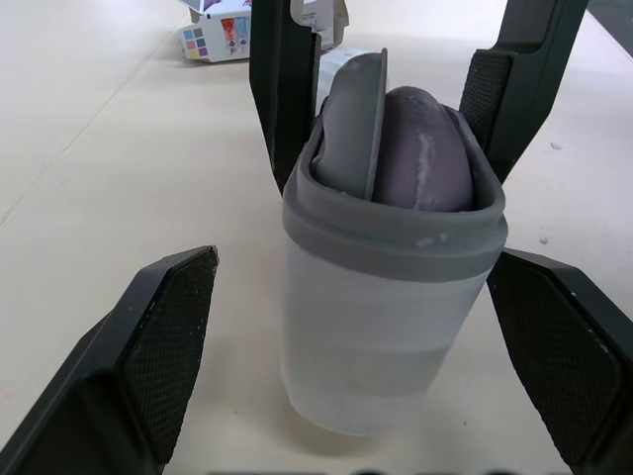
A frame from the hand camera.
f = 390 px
quick check: the point at column 315, row 98 or the soap case located at column 386, row 327 closer to cam? -> the soap case located at column 386, row 327
quick check: the grey lid located at column 351, row 129 or the point at column 226, row 60 closer to cam? -> the grey lid located at column 351, row 129
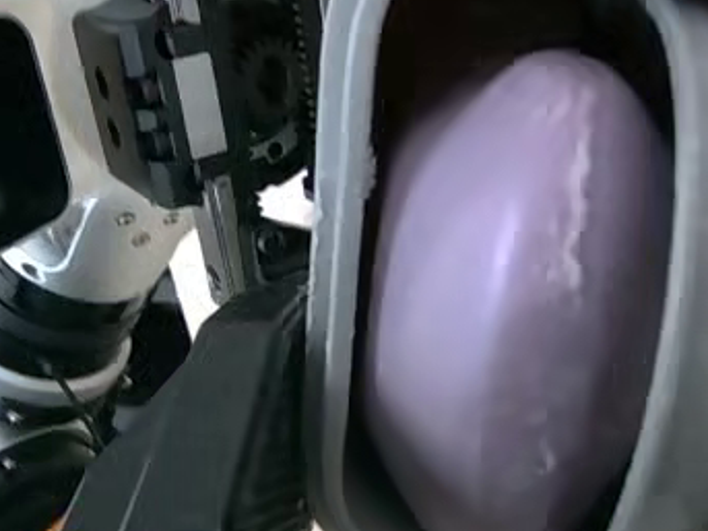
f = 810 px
quick check: the point at column 601, row 474 or the point at column 236, row 265 closer to cam? -> the point at column 601, row 474
quick check: the point at column 100, row 75 or the point at column 81, row 521 closer to cam? -> the point at column 81, row 521
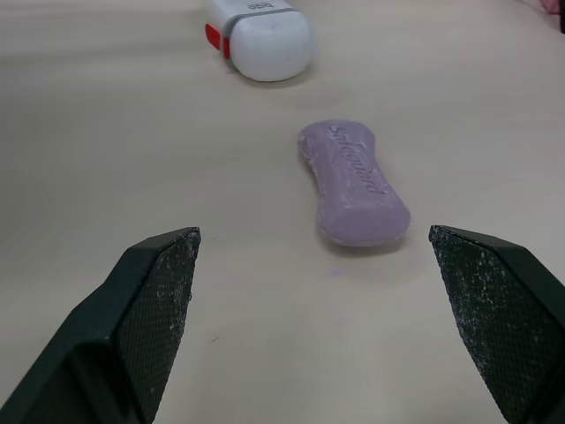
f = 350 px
quick check: the soap located at column 355, row 181 or the point at column 137, row 287 closer to cam? -> the point at column 137, row 287
quick check: the point at column 300, row 170 or the point at column 297, row 63 closer to cam? -> the point at column 300, row 170
